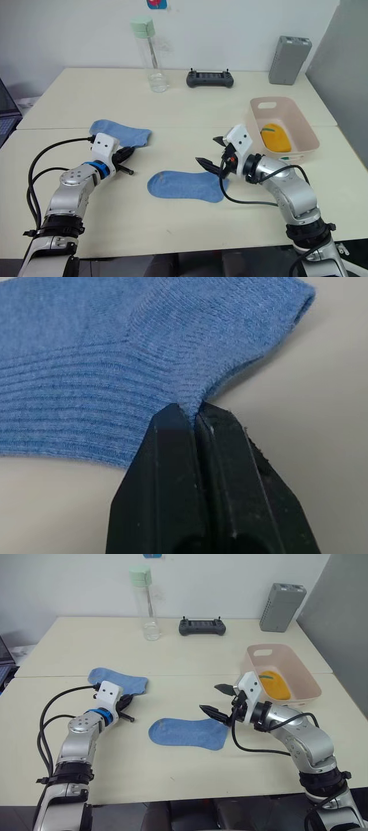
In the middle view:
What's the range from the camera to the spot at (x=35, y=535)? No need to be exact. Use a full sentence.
Seen from the camera, the spot at (x=35, y=535) lies at a depth of 9 cm.
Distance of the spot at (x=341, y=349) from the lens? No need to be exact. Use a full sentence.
In this image, the depth of the spot at (x=341, y=349) is roughly 11 cm.
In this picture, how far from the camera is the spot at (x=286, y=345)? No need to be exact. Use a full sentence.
From the viewpoint of this photo, the spot at (x=286, y=345) is 11 cm away.
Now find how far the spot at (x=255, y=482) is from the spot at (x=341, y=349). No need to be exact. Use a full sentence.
The direct distance between the spot at (x=341, y=349) and the spot at (x=255, y=482) works out to 7 cm.
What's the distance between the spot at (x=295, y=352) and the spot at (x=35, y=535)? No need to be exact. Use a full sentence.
As the crow flies, the spot at (x=295, y=352) to the spot at (x=35, y=535) is 8 cm.
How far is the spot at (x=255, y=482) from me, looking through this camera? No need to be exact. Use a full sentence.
The z-distance from the camera to the spot at (x=255, y=482) is 7 cm.
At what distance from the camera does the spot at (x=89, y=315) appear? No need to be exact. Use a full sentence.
The distance between the lens and the spot at (x=89, y=315) is 12 cm.
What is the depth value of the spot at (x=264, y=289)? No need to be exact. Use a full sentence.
The camera is separated from the spot at (x=264, y=289) by 11 cm.
